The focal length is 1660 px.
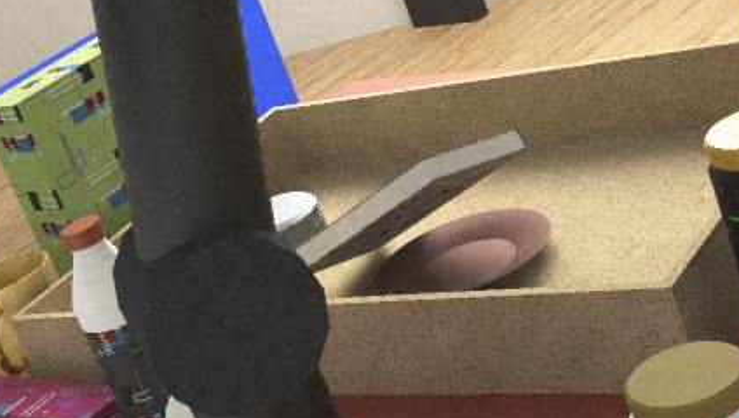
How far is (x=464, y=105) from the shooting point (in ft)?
4.971

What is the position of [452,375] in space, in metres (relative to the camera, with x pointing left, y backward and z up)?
(-0.056, -1.130, -0.113)

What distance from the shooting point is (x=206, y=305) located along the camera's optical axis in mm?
878

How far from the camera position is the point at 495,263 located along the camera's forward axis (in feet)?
4.233

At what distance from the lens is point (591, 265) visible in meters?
1.237

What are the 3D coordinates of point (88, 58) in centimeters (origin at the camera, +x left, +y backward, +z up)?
(25.4, -149.4, 13.6)

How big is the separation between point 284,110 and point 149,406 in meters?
0.504

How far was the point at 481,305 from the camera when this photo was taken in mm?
1085

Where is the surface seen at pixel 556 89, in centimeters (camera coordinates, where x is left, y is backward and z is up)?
(-16.3, -145.5, 10.4)

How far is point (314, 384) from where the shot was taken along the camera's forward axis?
0.942 m

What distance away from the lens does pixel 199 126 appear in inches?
34.23

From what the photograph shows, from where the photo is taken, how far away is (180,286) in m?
0.871

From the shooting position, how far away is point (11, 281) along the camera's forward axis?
147.6 cm
